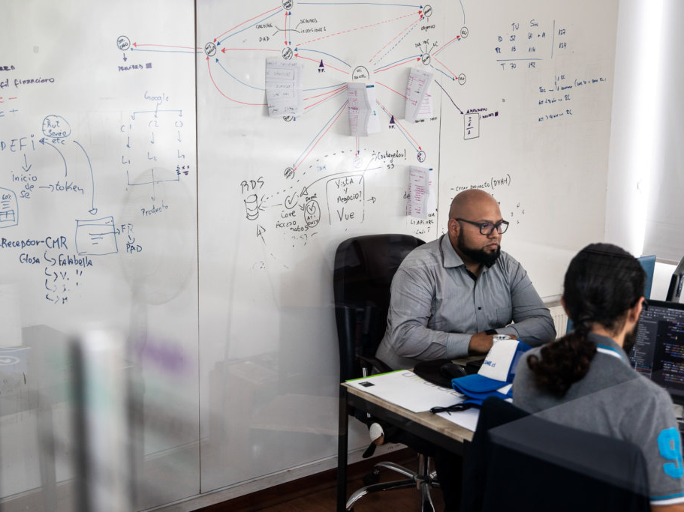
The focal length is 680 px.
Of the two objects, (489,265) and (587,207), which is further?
(587,207)

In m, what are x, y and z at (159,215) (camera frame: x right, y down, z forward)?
(-0.66, -0.15, 2.45)

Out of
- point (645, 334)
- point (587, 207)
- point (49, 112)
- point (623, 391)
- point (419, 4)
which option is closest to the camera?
point (623, 391)

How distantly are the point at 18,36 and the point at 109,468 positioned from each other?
148cm

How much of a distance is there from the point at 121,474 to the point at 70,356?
48cm

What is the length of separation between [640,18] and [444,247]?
109cm

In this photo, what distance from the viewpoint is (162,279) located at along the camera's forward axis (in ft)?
8.13

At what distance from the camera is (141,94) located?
7.75 feet

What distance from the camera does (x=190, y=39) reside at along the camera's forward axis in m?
2.44

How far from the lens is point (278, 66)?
2672 mm

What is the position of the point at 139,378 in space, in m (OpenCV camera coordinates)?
(-0.74, 0.45, 2.47)

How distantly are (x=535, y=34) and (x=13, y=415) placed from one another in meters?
3.03

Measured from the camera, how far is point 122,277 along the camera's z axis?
2384 millimetres

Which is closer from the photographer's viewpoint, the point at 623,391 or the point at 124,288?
the point at 623,391

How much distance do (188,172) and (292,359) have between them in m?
0.92

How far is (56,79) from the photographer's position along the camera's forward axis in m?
2.19

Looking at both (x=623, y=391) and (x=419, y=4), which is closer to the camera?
(x=623, y=391)

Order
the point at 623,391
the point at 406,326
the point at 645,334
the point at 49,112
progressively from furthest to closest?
the point at 406,326
the point at 49,112
the point at 645,334
the point at 623,391

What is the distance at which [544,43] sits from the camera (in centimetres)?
363

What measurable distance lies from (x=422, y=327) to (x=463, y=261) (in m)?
0.33

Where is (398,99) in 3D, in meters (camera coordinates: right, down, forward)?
(0.26, -0.71, 3.07)

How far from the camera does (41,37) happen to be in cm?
214

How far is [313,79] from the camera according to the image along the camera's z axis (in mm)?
2787
